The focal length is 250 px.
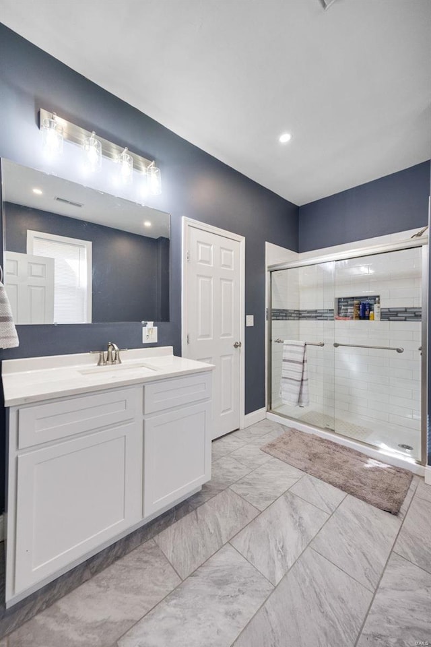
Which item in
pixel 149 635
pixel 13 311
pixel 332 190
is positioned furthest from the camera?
pixel 332 190

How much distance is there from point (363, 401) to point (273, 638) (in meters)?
2.37

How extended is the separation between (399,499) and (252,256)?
232 cm

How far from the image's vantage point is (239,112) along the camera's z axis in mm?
1880

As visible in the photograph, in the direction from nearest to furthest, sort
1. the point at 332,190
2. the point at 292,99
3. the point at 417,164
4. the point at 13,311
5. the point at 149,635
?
the point at 149,635 → the point at 13,311 → the point at 292,99 → the point at 417,164 → the point at 332,190

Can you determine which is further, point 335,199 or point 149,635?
point 335,199

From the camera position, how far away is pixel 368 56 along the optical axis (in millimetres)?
1479

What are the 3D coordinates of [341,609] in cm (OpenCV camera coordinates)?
(51, 115, 102)

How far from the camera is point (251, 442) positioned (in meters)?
2.38

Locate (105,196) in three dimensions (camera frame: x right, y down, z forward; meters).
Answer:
(-0.75, -0.86, 1.71)

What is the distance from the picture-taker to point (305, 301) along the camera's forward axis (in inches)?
128

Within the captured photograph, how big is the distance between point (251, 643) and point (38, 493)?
963 millimetres

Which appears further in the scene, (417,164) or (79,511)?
(417,164)

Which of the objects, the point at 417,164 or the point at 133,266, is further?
the point at 417,164

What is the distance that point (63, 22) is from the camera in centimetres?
133

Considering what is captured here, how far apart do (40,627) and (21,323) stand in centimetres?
130

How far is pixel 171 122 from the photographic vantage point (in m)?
1.97

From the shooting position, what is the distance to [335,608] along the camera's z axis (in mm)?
1018

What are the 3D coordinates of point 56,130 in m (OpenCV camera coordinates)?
(-0.93, -1.13, 1.48)

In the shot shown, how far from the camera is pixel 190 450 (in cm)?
151

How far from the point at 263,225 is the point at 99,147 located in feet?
5.94

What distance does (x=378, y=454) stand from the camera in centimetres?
211

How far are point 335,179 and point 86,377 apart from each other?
3.08 m
